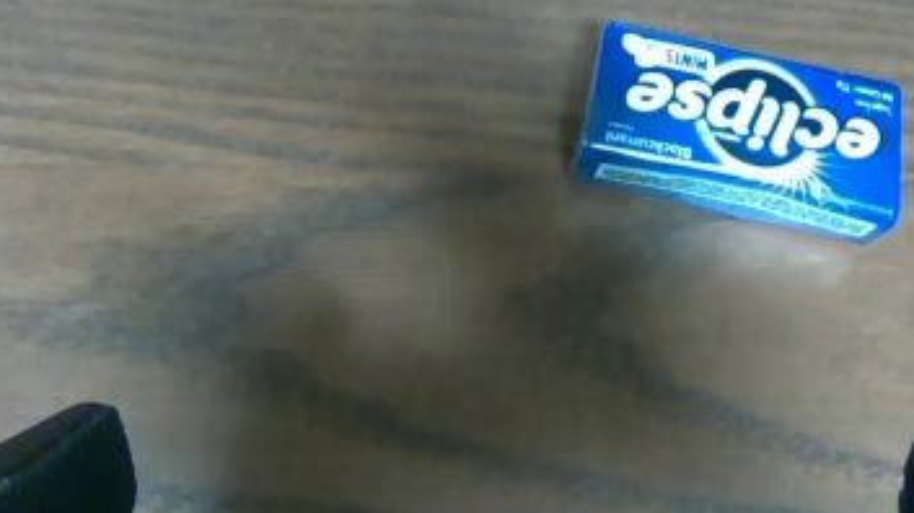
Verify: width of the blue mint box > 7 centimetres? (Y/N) N
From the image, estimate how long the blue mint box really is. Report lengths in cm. approximately 7.5 centimetres
